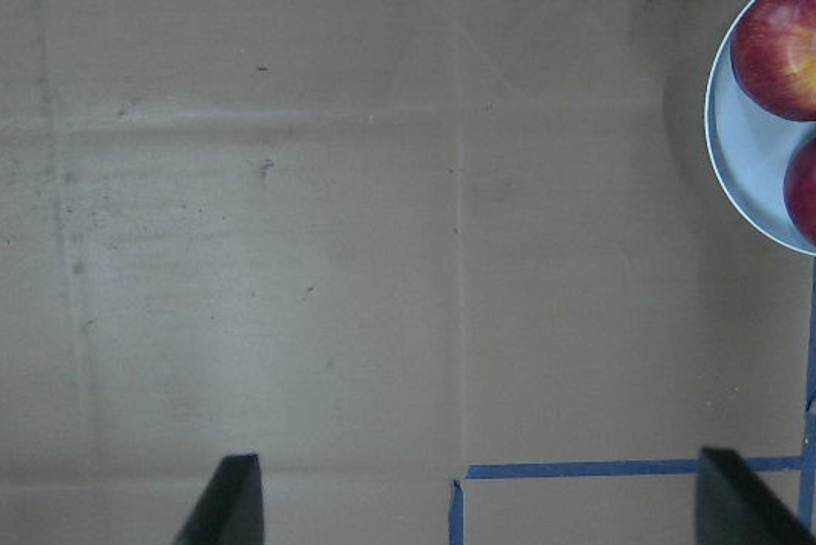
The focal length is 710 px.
- vertical gripper-frame offset to the smooth round apple seen at (815, 39)?
- Up by 12.6 centimeters.
- Tell me the sideways offset of the smooth round apple seen at (815, 39) relative to the end effector.
- Right by 18.8 centimeters.
- How far does the smooth round apple seen at (815, 39) lie from the point of view of this shot?
- About 36.4 centimeters.
